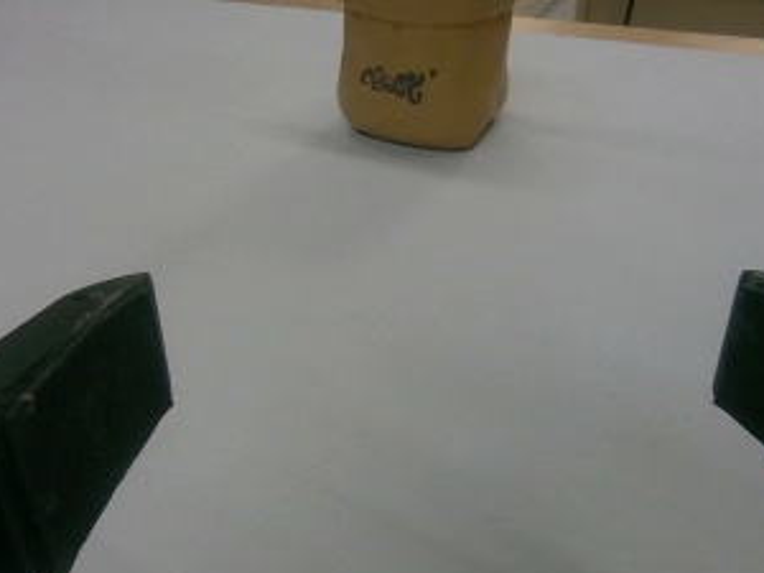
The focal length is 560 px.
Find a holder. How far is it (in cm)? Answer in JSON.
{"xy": [424, 72], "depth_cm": 24.2}
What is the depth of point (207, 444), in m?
0.154
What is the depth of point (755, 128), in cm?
26.4
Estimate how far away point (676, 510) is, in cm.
12.9
